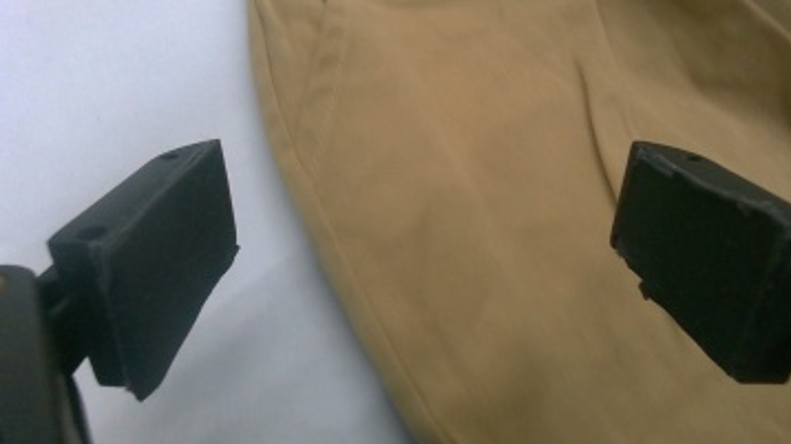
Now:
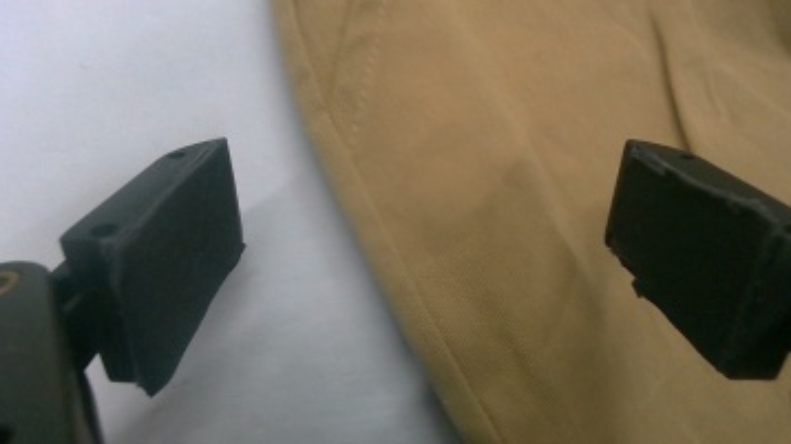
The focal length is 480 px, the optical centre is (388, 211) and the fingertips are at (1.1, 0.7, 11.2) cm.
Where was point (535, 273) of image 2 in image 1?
[464, 279]
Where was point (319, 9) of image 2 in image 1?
[288, 65]
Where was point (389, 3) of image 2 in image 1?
[346, 59]
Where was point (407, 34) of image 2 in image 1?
[361, 84]
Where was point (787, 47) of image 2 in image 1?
[697, 84]
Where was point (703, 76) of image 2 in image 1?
[621, 111]
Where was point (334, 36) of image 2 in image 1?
[300, 86]
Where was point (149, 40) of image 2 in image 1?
[154, 95]
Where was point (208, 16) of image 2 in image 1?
[203, 74]
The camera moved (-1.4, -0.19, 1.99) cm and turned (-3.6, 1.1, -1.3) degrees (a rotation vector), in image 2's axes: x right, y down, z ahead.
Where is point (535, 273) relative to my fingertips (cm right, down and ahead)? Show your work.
In image 1: (464, 279)
Lens distortion: small
Corrected for the turn = (464, 279) rotated by (3.6, -1.1, 1.3) degrees = (453, 250)
Disparity in x = 453 - 535 = -82 px
Pixels from centre = 453 - 388 = 65 px
Depth = (focal length * move right - pixels from centre * move ahead) / disparity = (480 * (-1.4) - 65 * 1.99) / (-82) = (-672 - 129.35) / (-82) = -801.35 / (-82) = 9.8 cm
Right of the camera = (x - centre x) * depth / focal length = (535 - 388) * 9.8 / 480 = 3.0 cm
Down from the camera = (y - centre y) * depth / focal length = (273 - 211) * 9.8 / 480 = 1.3 cm
Offset = (right, down, depth) - fingertips = (3.0, 1.3, 9.8) - (1.1, 0.7, 11.2) = (1.9, 0.6, -1.4) cm
Would the fingertips close on that exact spot? yes
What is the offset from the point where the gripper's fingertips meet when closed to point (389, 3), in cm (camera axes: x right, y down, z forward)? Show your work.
In image 1: (346, 59)
Lens distortion: small
Corrected for the turn = (346, 59) rotated by (3.6, -1.1, 1.3) degrees = (340, 24)
Disparity in x = 340 - 389 = -49 px
Pixels from centre = 340 - 388 = -48 px
Depth = (focal length * move right - pixels from centre * move ahead) / disparity = (480 * (-1.4) - (-48) * 1.99) / (-49) = (-672 - (-95.52)) / (-49) = -576.48 / (-49) = 11.8 cm
Right of the camera = (x - centre x) * depth / focal length = (389 - 388) * 11.8 / 480 = 0.0 cm
Down from the camera = (y - centre y) * depth / focal length = (3 - 211) * 11.8 / 480 = -5.1 cm
Offset = (right, down, depth) - fingertips = (0.0, -5.1, 11.8) - (1.1, 0.7, 11.2) = (-1.1, -5.8, 0.6) cm
Would the fingertips close on that exact spot? no
